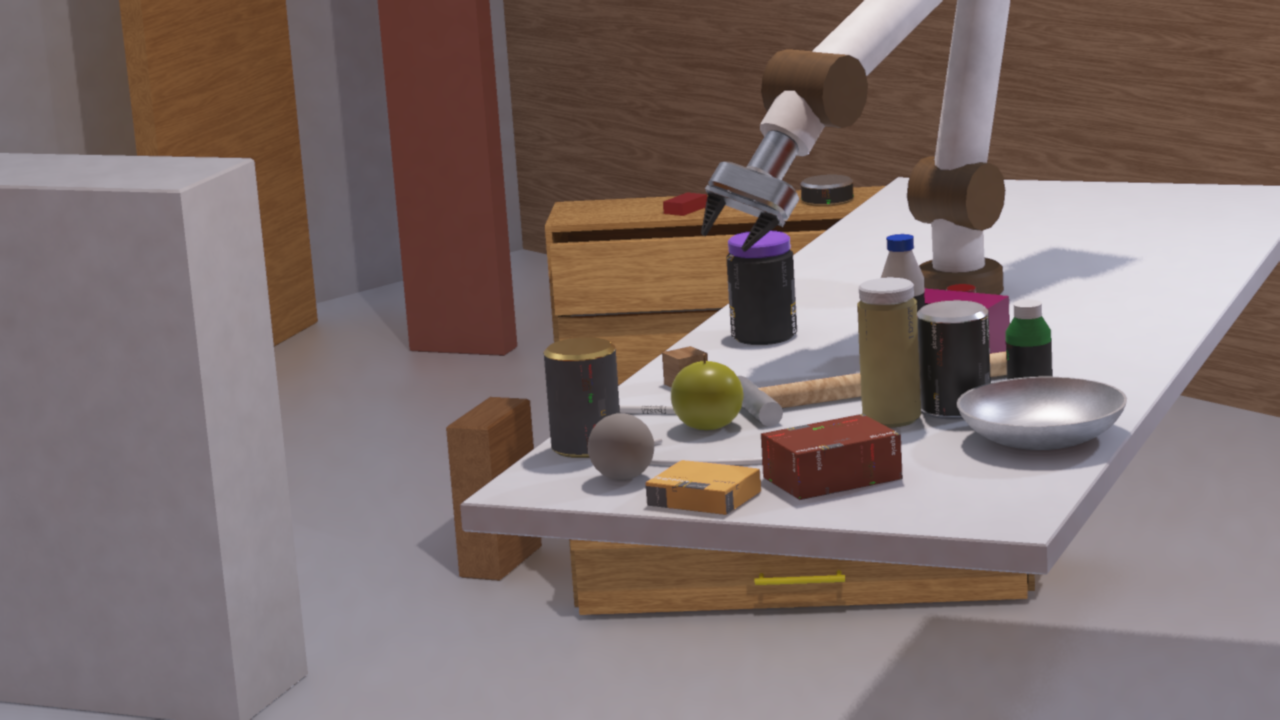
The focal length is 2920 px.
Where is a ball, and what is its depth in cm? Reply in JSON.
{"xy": [621, 446], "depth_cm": 287.5}
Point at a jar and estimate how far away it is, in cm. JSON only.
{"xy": [889, 351], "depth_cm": 299.2}
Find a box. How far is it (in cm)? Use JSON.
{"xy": [831, 456], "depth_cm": 281.9}
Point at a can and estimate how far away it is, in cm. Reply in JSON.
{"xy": [952, 354], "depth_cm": 300.9}
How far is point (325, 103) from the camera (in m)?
6.869
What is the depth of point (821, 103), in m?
3.174
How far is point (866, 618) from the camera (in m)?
4.738
